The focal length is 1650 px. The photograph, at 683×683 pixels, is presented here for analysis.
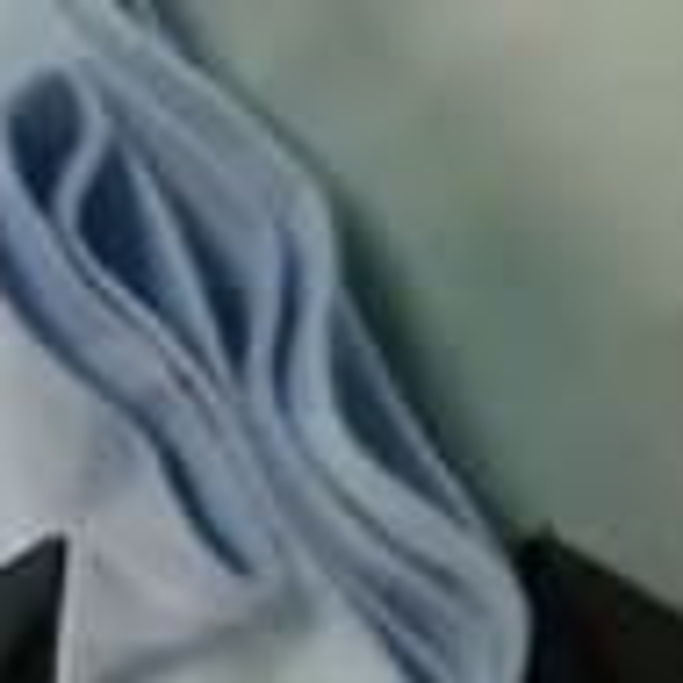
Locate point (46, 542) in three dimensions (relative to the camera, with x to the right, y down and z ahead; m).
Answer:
(-0.034, 0.024, 0.193)

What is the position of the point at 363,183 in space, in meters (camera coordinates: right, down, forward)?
(0.002, -0.017, 0.174)

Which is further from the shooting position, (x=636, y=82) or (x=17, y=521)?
(x=17, y=521)

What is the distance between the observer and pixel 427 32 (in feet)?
0.522

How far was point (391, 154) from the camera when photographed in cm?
16.7

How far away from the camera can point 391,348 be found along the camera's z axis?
0.179 m

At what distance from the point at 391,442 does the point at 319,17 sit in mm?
46

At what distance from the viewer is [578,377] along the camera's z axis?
16.0 cm

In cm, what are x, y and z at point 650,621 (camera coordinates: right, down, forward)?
(3.1, 2.8, 17.0)

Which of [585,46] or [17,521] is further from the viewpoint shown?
[17,521]

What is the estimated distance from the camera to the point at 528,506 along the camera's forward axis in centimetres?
17.2

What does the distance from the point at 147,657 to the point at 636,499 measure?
6.8 centimetres

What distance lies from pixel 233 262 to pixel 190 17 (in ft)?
0.093

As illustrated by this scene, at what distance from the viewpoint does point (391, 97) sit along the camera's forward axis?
16.5 cm

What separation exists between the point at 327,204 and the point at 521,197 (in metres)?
0.026

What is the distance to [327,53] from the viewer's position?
0.553ft

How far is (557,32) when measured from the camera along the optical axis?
150 millimetres

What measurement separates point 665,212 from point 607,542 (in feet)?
0.119

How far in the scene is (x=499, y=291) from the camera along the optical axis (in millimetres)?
163

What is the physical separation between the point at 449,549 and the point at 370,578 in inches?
0.44
